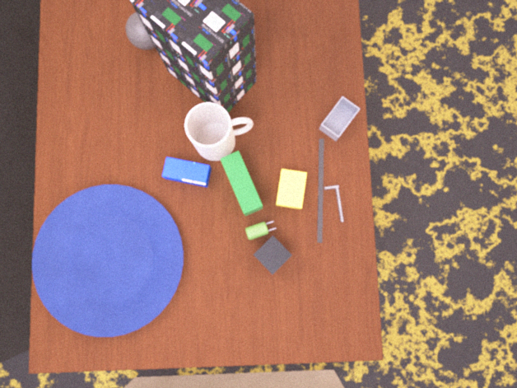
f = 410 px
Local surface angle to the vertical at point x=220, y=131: 90 degrees
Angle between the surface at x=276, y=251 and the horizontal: 0 degrees
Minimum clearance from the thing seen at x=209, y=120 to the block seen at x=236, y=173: 1.0 cm
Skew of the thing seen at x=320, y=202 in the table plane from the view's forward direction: 7 degrees
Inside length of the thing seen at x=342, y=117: 6.3 cm
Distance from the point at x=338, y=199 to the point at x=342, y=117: 15.6 cm
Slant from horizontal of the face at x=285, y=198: 0 degrees
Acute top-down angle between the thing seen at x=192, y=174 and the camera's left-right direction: 11 degrees
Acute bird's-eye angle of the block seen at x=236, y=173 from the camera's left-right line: 67 degrees
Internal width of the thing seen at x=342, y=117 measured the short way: 3.5 cm
